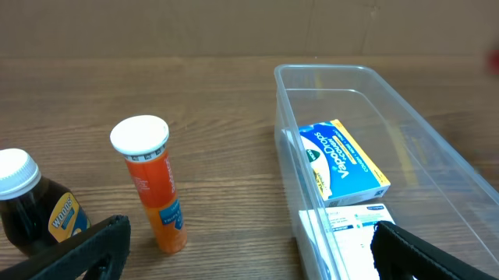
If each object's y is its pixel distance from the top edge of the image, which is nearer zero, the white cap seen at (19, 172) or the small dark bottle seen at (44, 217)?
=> the white cap
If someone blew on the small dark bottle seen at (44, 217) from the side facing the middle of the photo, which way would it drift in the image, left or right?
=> left
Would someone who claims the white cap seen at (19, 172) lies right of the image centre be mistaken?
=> yes
